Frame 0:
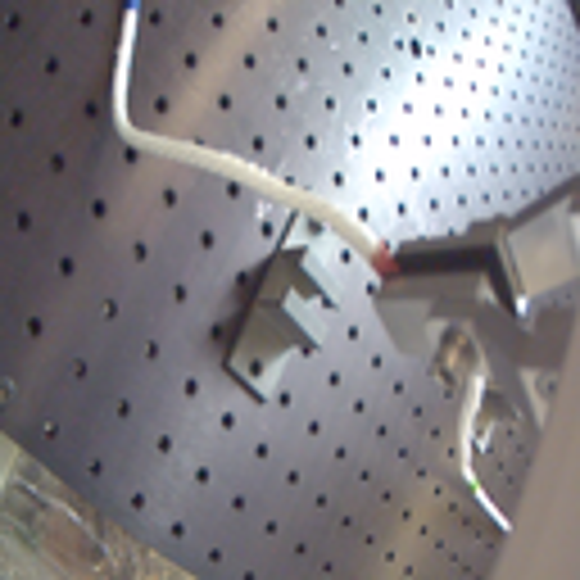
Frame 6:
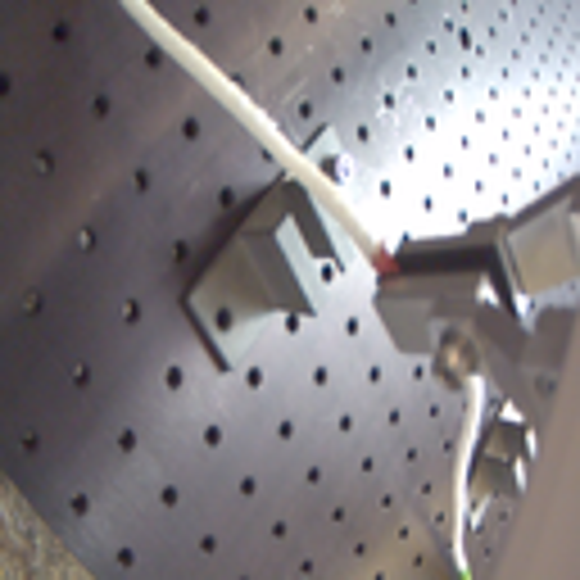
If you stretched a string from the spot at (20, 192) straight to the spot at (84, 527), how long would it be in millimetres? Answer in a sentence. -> distance from the spot at (20, 192) to the spot at (84, 527) is roughly 90 millimeters
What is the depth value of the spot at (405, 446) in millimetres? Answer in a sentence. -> From where the picture was taken, the spot at (405, 446) is about 249 millimeters away.
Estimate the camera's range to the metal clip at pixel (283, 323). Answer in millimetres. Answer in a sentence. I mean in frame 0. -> The distance between the lens and the metal clip at pixel (283, 323) is 240 millimeters.
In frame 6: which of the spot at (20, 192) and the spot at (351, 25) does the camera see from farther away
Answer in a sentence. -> Checking the spot at (20, 192) against the spot at (351, 25), the farther from the camera turns out to be the spot at (351, 25).
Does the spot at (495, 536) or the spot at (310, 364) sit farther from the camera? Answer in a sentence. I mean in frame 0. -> When the spot at (495, 536) and the spot at (310, 364) are compared by camera distance, the farther is the spot at (495, 536).
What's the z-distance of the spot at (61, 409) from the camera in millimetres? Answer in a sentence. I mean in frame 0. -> The range from the camera to the spot at (61, 409) is 192 millimeters.
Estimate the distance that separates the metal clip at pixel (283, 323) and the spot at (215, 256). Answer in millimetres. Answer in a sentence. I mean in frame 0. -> distance from the metal clip at pixel (283, 323) to the spot at (215, 256) is roughly 43 millimeters
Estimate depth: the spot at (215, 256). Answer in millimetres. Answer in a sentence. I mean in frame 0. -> By my estimate, the spot at (215, 256) is 235 millimeters from the camera.
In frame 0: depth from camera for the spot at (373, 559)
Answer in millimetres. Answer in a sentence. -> From where the picture was taken, the spot at (373, 559) is about 297 millimeters away.
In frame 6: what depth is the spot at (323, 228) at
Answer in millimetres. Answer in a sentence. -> The z-distance from the camera to the spot at (323, 228) is 175 millimeters.
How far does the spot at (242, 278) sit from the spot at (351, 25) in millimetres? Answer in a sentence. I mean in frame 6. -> The direct distance between the spot at (351, 25) and the spot at (242, 278) works out to 108 millimeters.
